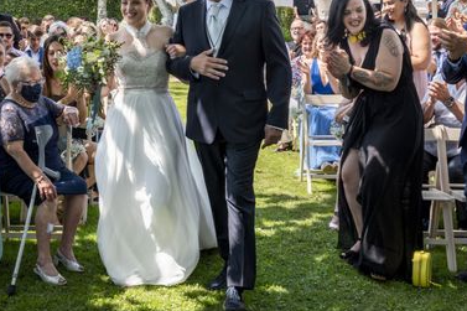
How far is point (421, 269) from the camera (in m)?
5.35
